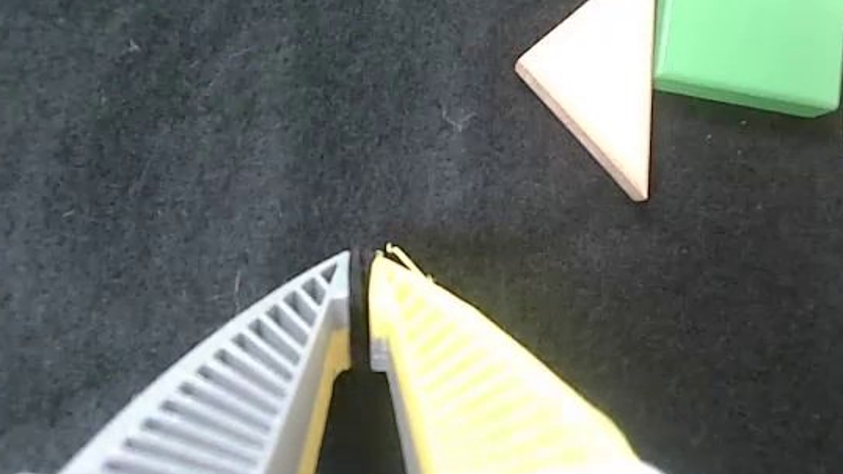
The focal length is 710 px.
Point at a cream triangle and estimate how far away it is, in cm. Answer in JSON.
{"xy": [603, 87], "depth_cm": 13.8}
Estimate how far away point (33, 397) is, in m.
0.134
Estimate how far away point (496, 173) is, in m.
0.139
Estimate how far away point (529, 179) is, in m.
0.139
